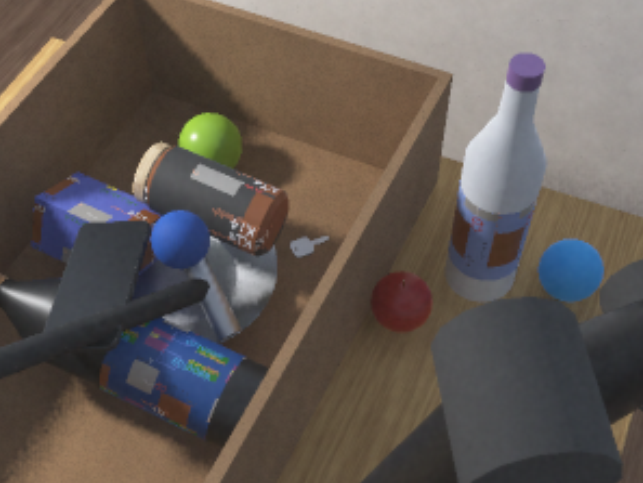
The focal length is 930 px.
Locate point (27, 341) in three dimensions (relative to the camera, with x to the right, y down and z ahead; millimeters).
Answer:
(-249, 84, 775)

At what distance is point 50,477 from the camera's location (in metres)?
0.883

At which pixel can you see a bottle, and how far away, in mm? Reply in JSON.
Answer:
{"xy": [499, 189], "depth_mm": 863}

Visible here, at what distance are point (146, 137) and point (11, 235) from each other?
0.727 feet

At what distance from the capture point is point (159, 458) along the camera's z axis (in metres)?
0.895

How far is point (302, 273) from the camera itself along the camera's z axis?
3.375ft

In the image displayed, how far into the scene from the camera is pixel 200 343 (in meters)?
0.870

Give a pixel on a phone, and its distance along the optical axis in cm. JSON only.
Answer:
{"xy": [100, 276], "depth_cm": 88.1}

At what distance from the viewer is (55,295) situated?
2.873 feet

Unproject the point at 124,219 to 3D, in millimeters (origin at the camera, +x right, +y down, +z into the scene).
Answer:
(-206, -23, 966)

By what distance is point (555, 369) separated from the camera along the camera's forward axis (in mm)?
419

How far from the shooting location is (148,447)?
2.959 ft

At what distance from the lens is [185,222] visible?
87.2cm
